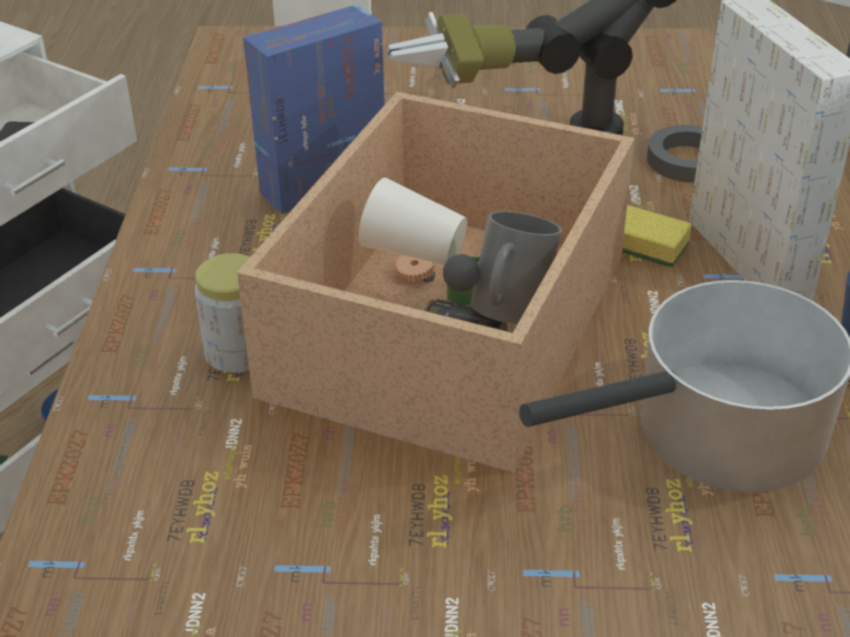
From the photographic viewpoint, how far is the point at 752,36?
1.39 meters

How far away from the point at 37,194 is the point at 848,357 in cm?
140.4

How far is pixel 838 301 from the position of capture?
1.49 metres

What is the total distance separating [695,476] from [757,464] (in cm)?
6.6

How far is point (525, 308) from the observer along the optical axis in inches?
52.25

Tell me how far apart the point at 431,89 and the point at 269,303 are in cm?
73.2

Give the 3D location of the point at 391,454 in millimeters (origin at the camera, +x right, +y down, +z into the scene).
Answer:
(-34, 140, 1300)

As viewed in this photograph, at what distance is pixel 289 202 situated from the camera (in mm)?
1640

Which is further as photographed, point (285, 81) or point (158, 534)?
point (285, 81)

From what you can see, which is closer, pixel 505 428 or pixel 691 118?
pixel 505 428

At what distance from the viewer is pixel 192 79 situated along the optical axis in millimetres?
1936

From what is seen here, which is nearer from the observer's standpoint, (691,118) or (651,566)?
(651,566)

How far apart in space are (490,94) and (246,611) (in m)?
0.99

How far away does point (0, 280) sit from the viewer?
244.0cm

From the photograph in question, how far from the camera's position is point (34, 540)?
1.21 meters

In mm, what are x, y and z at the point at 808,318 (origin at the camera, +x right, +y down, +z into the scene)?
(400, 0, 1316)

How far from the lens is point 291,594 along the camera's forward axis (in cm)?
115.9

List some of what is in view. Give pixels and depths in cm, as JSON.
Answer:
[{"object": "jar", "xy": [222, 312], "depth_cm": 134.0}, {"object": "ball", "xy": [461, 272], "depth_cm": 131.7}]
